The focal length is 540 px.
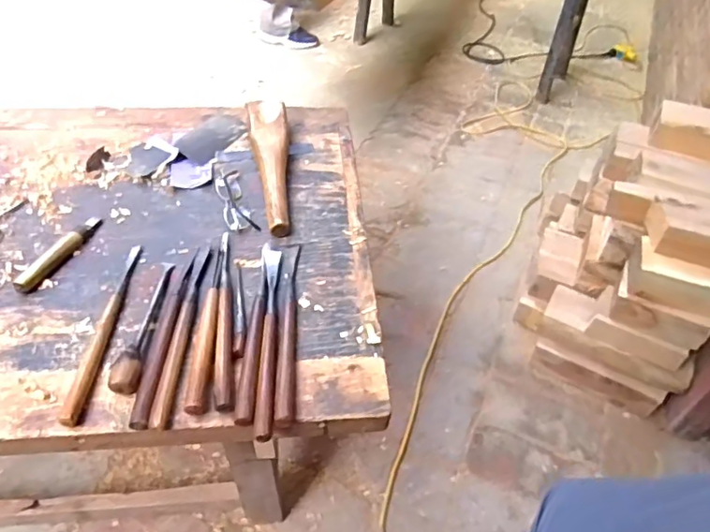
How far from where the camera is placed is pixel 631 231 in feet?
3.380

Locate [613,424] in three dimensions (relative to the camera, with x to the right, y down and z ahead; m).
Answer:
(0.511, 0.314, 1.068)

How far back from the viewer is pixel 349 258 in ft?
2.268

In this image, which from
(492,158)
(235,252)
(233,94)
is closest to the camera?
(235,252)

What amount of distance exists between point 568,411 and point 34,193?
3.321ft

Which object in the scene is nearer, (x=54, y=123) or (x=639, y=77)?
(x=54, y=123)

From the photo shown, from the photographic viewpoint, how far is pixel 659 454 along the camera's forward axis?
3.431 feet

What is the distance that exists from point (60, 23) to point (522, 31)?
6.619 feet

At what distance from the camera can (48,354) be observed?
576 millimetres

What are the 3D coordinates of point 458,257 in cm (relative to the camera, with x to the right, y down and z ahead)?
(26.3, -2.3, 137.0)

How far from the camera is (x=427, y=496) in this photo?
950 millimetres

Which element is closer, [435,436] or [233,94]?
[435,436]

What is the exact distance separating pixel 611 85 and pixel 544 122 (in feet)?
1.699

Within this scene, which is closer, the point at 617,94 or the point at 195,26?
the point at 617,94

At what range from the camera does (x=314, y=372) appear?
572mm

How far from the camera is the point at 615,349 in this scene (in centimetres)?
103.3

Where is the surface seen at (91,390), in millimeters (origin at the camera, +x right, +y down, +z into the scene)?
(-266, 125, 544)

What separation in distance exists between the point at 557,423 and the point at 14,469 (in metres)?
1.015

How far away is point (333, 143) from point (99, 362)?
490mm

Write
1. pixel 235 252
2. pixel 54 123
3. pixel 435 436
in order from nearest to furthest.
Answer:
pixel 235 252, pixel 54 123, pixel 435 436

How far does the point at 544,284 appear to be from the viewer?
1.159 meters

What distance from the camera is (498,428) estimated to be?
1058mm

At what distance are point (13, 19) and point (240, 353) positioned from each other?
8.143 ft
